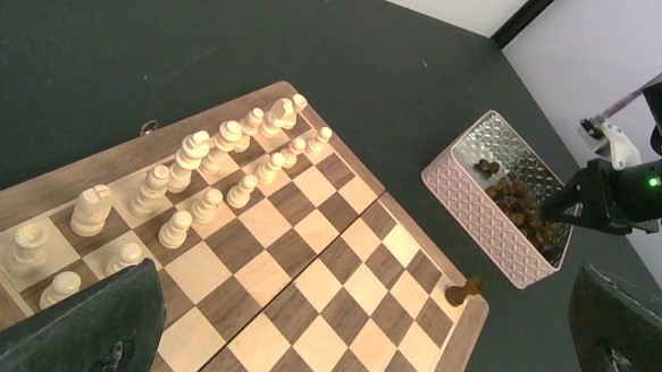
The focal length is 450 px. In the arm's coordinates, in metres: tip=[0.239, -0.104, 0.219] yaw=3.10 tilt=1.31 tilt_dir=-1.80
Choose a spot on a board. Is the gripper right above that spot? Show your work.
Board: pixel (228, 275)
Going straight down, the gripper lands: below the picture
Offset right in the picture ≈ 0.018 m
Offset up in the picture ≈ 0.097 m
Picture right, in the arm's axes = (cos(yaw), sin(yaw)) = (cos(3.10), sin(3.10)) = (-0.999, 0.042)
Picture up, in the arm's axes = (-sin(yaw), cos(yaw)) = (-0.042, -0.999)
Move = offset right × picture right + offset up × picture up = 0.018 × (-0.999, 0.042) + 0.097 × (-0.042, -0.999) = (-0.022, -0.096) m
Goal = tip + move = (0.239, -0.104) + (-0.022, -0.096) = (0.217, -0.200) m
Length of the move = √((-0.022)² + (-0.096)²) = 0.098 m
Lined up (within 0.02 m)? 0.098 ≥ 0.02, so no
